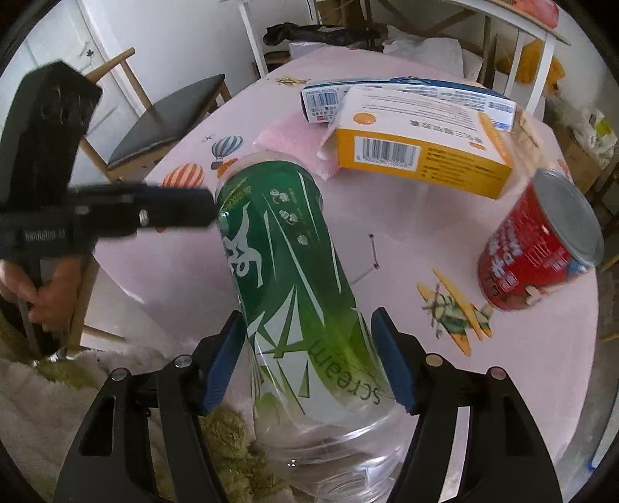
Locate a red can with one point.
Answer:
[538,244]

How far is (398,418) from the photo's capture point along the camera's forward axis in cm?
11.4

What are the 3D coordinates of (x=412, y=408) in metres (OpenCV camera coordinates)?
(0.033, 0.048, 0.059)

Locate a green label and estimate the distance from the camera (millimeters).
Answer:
(294, 279), 95 millimeters

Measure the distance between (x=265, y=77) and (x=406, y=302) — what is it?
452 mm

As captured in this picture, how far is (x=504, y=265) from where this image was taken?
0.354 ft

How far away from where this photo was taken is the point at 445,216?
6.82 inches

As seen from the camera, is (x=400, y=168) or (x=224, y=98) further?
(x=224, y=98)

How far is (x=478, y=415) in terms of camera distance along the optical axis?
0.05 meters

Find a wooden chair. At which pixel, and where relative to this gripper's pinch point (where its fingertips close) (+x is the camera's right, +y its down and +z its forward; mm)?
(163,108), offset (-464, -509, 425)

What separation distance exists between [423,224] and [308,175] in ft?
0.33

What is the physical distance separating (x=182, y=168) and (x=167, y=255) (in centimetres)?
12.0

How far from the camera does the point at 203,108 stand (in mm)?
510

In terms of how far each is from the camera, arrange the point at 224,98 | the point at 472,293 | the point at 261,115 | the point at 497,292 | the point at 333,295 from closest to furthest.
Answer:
the point at 333,295
the point at 497,292
the point at 472,293
the point at 261,115
the point at 224,98

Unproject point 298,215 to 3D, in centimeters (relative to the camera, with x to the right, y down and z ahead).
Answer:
(-0.4, -1.9, 11.3)

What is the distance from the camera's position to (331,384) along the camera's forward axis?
7.4 centimetres

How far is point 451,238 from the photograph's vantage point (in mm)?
164

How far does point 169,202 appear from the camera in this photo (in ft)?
0.32

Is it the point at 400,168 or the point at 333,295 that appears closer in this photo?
the point at 333,295

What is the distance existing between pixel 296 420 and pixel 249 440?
0.374 ft
